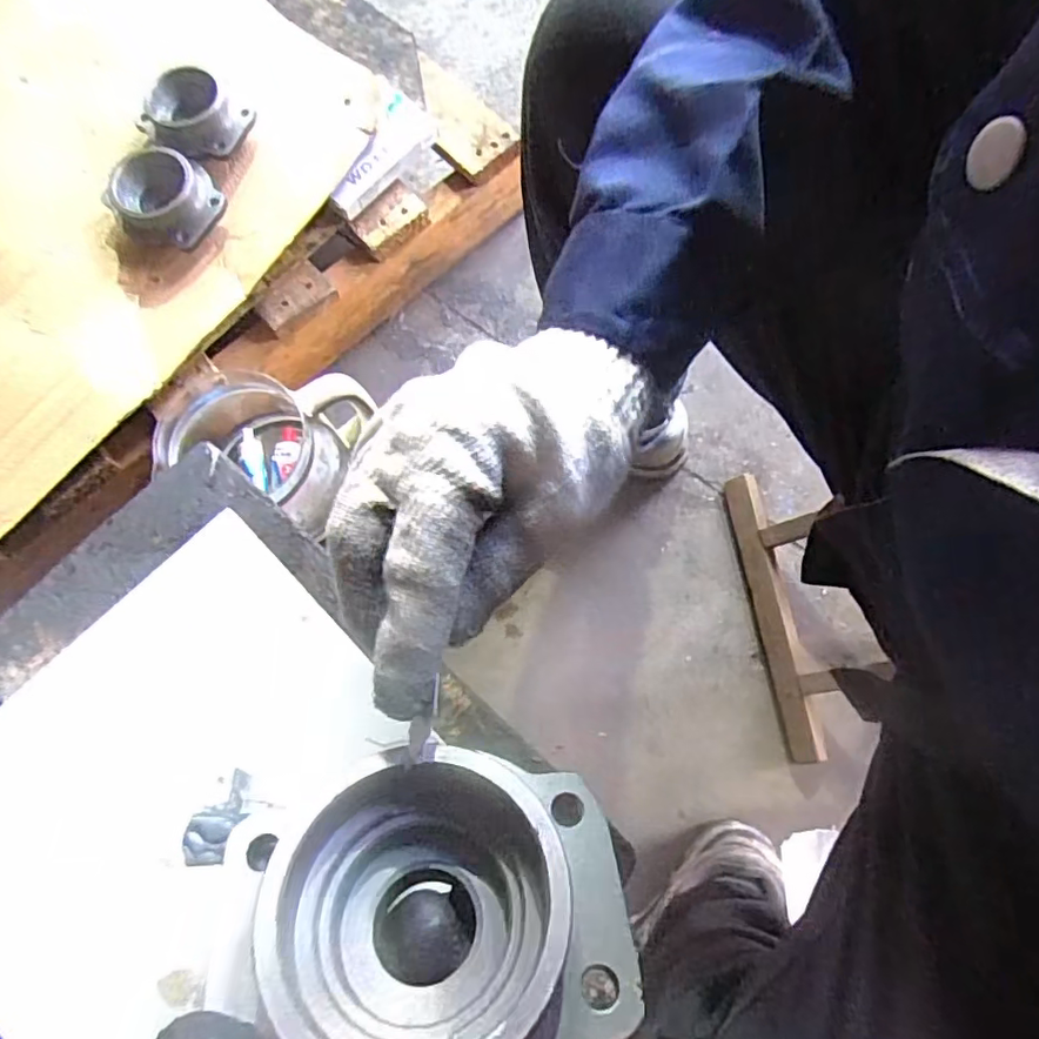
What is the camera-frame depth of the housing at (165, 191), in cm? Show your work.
Edge pixels: (123, 158), (203, 239)
Real size across the line of sight ~ 12.2 cm
Size in the image = sqrt((203 - 123)**2 + (239 - 158)**2) = 114 px
Focal length ~ 660 px
Depth = focal length * real size / size in the image = 660 * 12.2 / 114 = 70.6 cm
